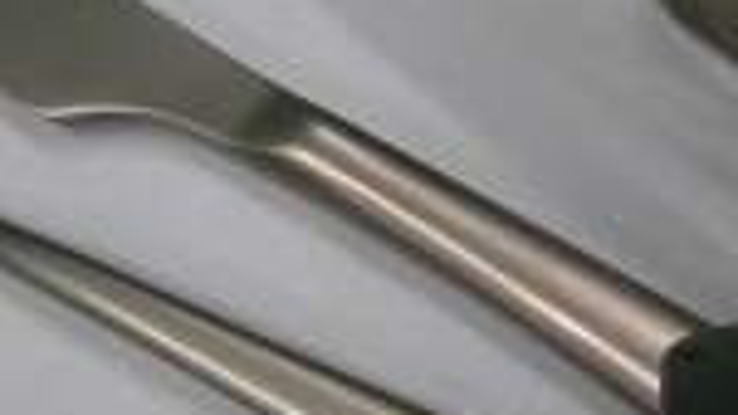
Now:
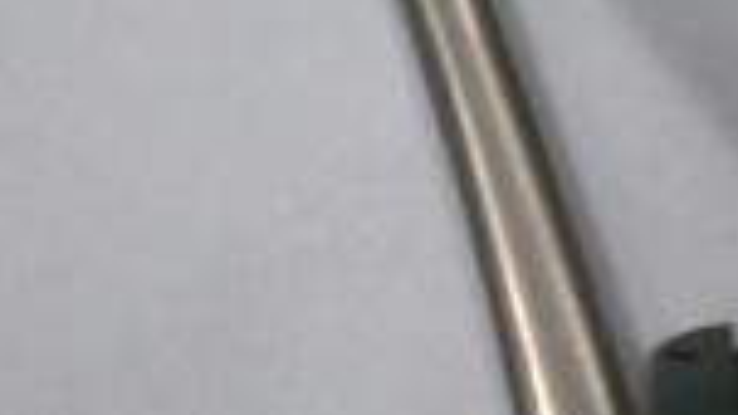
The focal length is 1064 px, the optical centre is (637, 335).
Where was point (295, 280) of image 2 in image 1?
out of view
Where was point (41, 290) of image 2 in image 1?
out of view
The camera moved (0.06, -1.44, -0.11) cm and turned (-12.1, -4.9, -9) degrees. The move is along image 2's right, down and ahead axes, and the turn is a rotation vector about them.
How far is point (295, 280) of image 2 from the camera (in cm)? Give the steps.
Match in image 1: out of view, so can't triangulate
Estimated depth ≈ 12.4 cm
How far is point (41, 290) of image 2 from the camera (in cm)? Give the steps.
Match in image 1: out of view, so can't triangulate
Estimated depth ≈ 12.6 cm
